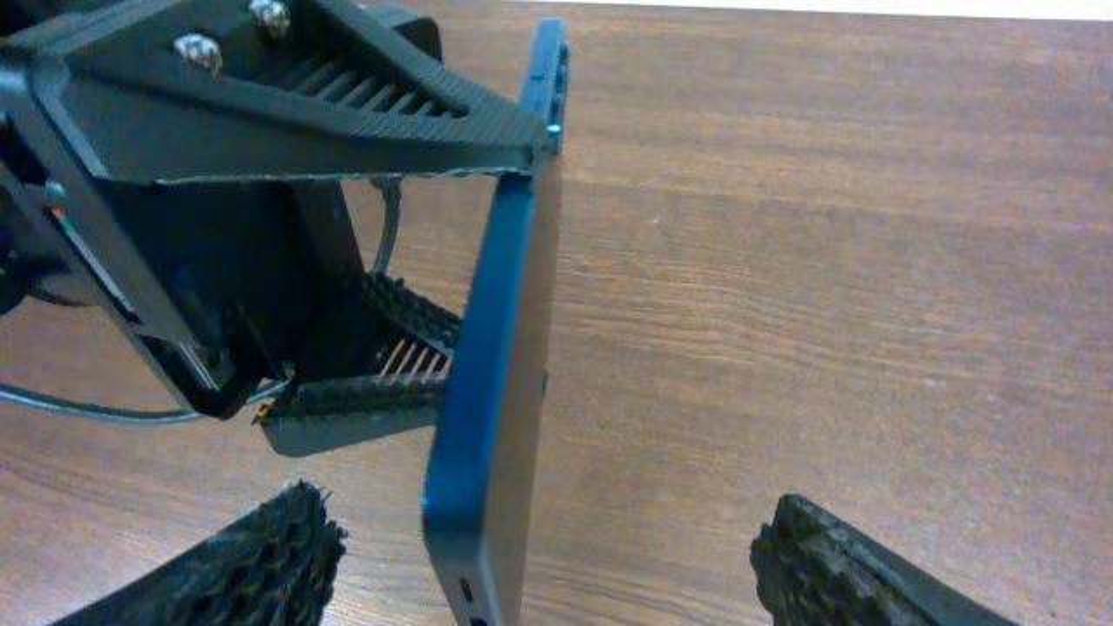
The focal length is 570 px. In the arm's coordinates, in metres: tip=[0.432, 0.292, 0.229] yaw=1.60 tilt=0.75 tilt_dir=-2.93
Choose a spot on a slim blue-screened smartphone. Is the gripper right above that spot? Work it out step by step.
Slim blue-screened smartphone: pixel (508, 348)
Spot straight below the gripper: (550, 518)
Gap right in the picture ≈ -0.002 m
Gap up in the picture ≈ 0.024 m
Picture right, in the arm's axes = (cos(yaw), sin(yaw)) = (cos(1.60), sin(1.60)) = (-0.029, 1.000)
Picture up, in the arm's axes = (-sin(yaw), cos(yaw)) = (-1.000, -0.029)
Move = gap right * picture right + gap up * picture up = -0.002 * (-0.029, 1.000) + 0.024 * (-1.000, -0.029) = (-0.024, -0.003) m
New position = tip + move = (0.432, 0.292) + (-0.024, -0.003) = (0.408, 0.289) m
Distance to move = sqrt((-0.024)^2 + (-0.003)^2) = 0.024 m
Lined up (within 0.02 m)? 0.024 >= 0.02, so no
